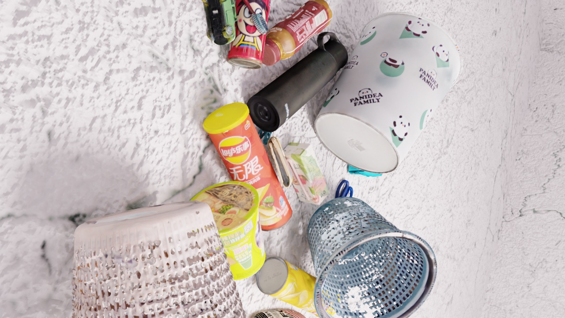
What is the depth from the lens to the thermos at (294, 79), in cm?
72.2
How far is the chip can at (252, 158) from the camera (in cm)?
64.8
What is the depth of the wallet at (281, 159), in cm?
68.4
